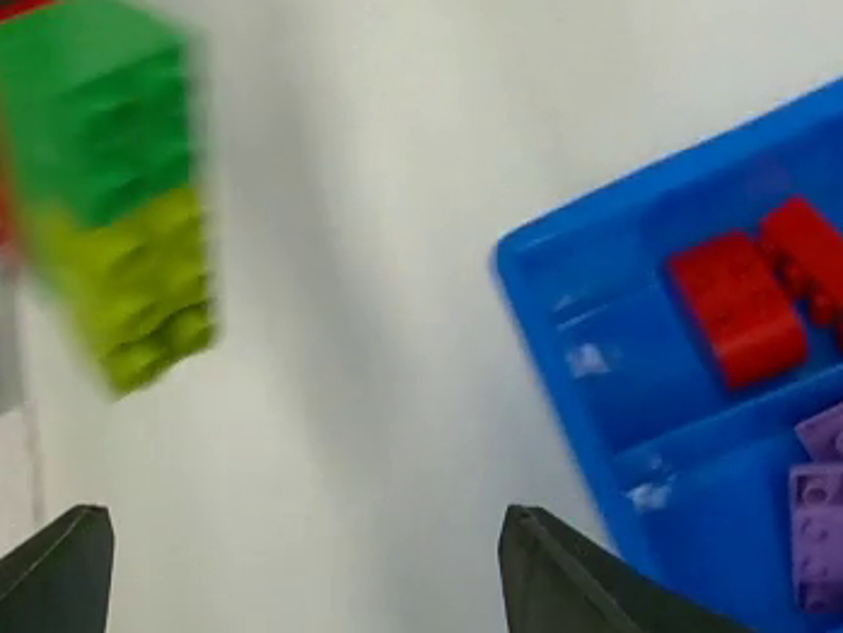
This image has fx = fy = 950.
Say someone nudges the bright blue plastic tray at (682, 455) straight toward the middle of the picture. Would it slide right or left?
Left
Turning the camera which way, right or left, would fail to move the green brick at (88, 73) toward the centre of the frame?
Right
